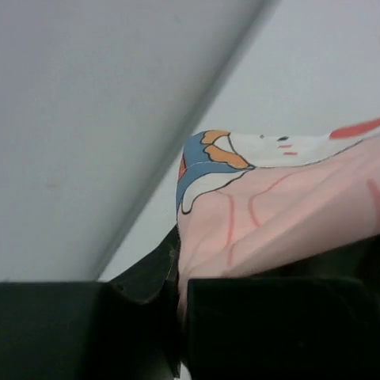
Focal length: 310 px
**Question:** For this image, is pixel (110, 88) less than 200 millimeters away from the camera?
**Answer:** nope

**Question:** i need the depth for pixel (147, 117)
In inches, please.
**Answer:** Its depth is about 24.6 inches.

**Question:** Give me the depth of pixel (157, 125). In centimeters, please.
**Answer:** About 64.7 centimeters.

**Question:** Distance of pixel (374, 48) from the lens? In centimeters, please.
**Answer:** 42.6 centimeters, roughly.

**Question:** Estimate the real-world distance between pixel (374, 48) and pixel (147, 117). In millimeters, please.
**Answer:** I get 403 millimeters.

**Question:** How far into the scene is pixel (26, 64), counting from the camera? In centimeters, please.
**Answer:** That's 44.0 centimeters.

